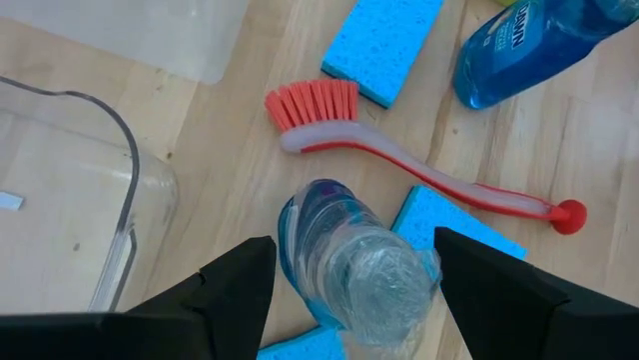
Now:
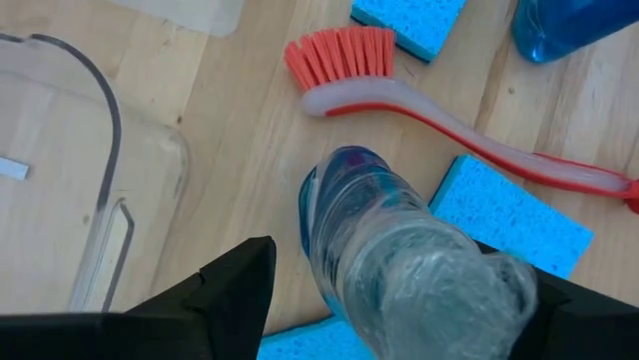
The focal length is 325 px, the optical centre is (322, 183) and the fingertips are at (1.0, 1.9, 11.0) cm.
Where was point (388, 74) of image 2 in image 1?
[353, 118]
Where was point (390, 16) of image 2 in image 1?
[354, 71]
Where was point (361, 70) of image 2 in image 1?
[331, 115]
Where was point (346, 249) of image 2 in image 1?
[324, 253]
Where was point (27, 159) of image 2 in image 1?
[21, 192]
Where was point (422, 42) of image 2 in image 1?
[381, 92]
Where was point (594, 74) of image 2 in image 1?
[519, 119]
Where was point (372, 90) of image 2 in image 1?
[341, 131]
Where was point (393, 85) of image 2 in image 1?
[358, 127]
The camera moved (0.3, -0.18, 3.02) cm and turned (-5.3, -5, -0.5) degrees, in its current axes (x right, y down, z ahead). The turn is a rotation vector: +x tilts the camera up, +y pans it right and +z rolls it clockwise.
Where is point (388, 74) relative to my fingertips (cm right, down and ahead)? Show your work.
Match in image 1: (353, 118)
Lens distortion: small, but there's too little parallax to triangulate reliably
Estimated depth ≈ 19.4 cm
Right of the camera = (x - centre x) * depth / focal length = (388 - 322) * 19.4 / 325 = 3.9 cm
Down from the camera = (y - centre y) * depth / focal length = (74 - 183) * 19.4 / 325 = -6.5 cm
Offset = (right, down, depth) - fingertips = (3.9, -6.5, 19.4) - (1.0, 1.9, 11.0) = (2.9, -8.4, 8.4) cm
Would the fingertips close on that exact spot? no
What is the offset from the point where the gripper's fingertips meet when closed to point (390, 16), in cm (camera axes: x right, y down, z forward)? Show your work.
Match in image 1: (354, 71)
Lens distortion: small
Without the rotation = (354, 71) rotated by (5.3, 5, 0.5) degrees = (386, 35)
Shift in y = 35 - 16 = 19 px
Pixels from centre = 35 - 183 = -148 px
Depth = (focal length * move down - pixels from centre * move ahead) / shift = (325 * (-0.18) - (-148) * 3.02) / 19 = (-58.5 - (-446.96)) / 19 = 388.46 / 19 = 20.4 cm
Right of the camera ≈ 4.4 cm
Down from the camera ≈ -10.6 cm
Offset = (right, down, depth) - fingertips = (4.4, -10.6, 20.4) - (1.0, 1.9, 11.0) = (3.4, -12.5, 9.4) cm
Would the fingertips close on that exact spot? no
